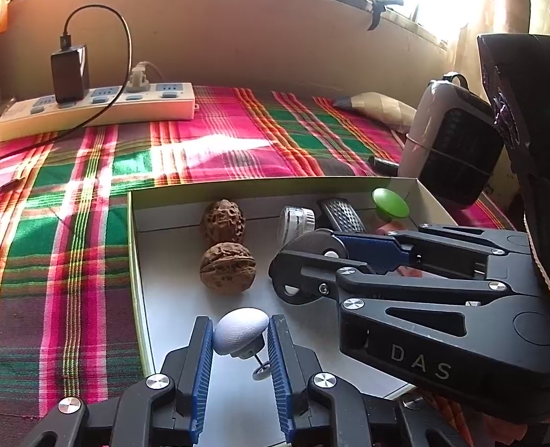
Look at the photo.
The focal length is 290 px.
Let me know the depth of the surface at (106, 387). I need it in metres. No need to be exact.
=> The depth is 0.10 m.
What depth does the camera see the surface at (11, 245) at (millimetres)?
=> I'd estimate 139 mm.
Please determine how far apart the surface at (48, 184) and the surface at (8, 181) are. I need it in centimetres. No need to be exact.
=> Best guess: 5 cm.
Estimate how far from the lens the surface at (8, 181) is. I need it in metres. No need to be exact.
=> Estimated at 0.18 m.
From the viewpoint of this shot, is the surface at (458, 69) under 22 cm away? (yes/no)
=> no
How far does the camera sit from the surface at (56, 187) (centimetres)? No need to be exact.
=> Depth: 19 cm.
